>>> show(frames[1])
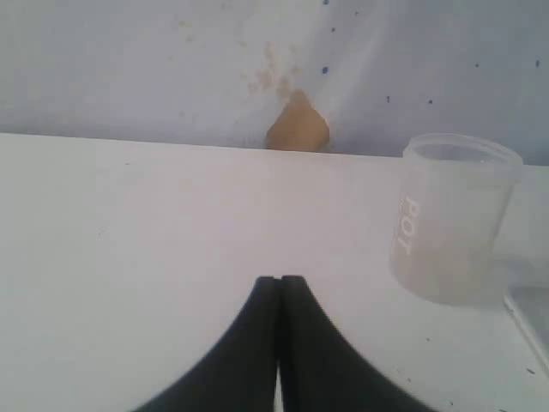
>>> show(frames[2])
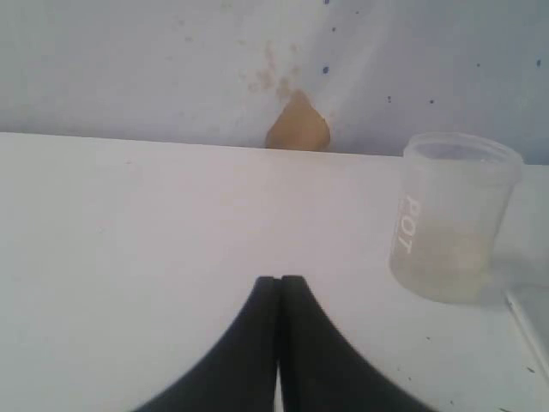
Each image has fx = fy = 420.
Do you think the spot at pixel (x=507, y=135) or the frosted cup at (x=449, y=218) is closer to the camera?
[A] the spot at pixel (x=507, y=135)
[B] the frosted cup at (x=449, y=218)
B
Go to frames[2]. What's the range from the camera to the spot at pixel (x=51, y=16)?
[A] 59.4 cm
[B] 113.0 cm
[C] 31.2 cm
A
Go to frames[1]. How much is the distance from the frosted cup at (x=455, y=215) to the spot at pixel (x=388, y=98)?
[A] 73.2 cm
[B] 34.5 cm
B
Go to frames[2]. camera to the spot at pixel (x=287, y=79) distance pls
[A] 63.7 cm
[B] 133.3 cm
A
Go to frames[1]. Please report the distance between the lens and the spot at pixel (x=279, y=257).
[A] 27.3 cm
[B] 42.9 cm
B
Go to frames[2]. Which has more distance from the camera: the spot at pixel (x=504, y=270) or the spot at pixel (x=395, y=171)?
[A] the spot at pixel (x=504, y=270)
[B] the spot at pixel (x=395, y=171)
B
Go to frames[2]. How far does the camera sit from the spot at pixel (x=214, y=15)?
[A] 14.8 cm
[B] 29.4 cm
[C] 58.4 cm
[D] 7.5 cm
C
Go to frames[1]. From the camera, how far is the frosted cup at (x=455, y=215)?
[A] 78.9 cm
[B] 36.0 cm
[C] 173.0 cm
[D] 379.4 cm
B
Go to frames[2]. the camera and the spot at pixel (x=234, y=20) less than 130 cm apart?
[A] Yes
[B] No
A
